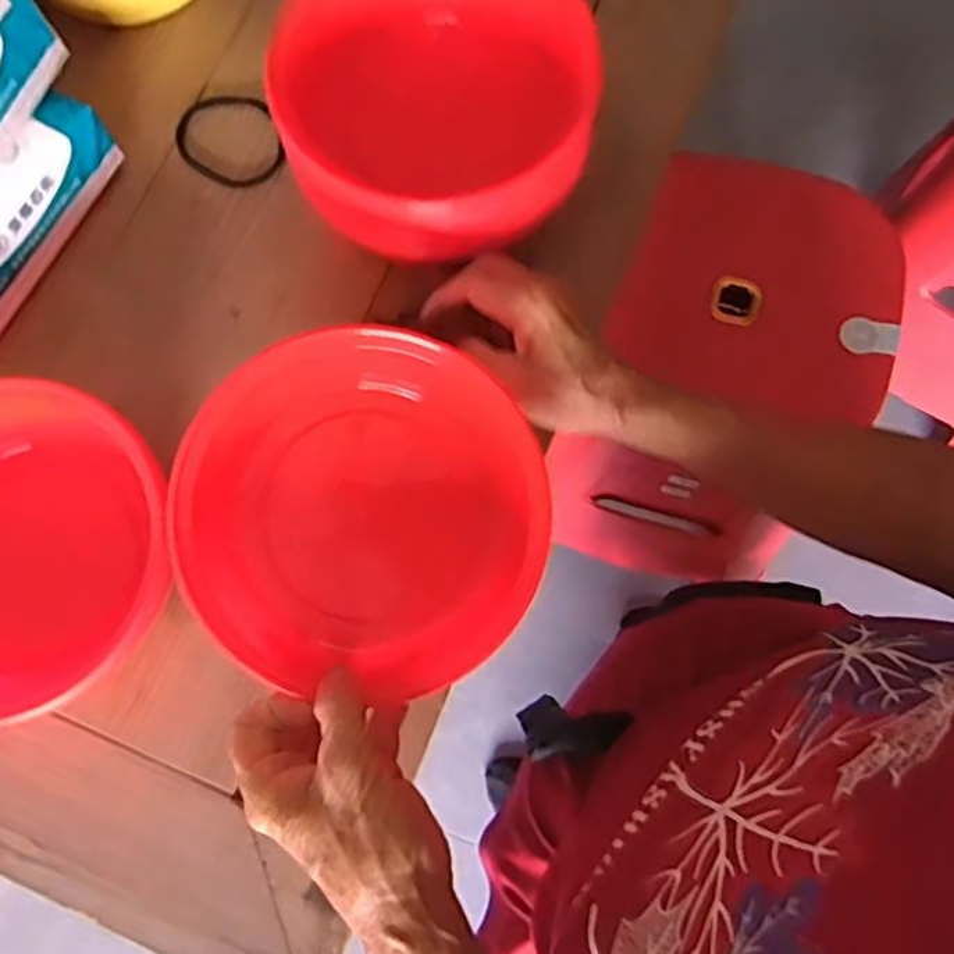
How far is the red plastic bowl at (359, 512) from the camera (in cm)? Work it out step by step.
Endpoints: (167, 512), (552, 512)
Physical span ≈ 19.2 cm
Span in the image = 552 - 167 = 385 px
Focal length ≈ 840 px
Depth = focal length × physical span / span in the image = 840 × 19.2 / 385 = 41.9 cm
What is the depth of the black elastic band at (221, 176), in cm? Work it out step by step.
Endpoints: (175, 143), (282, 143)
Physical span ≈ 6.8 cm
Span in the image = 282 - 175 = 107 px
Depth = focal length × physical span / span in the image = 840 × 6.8 / 107 = 53.4 cm
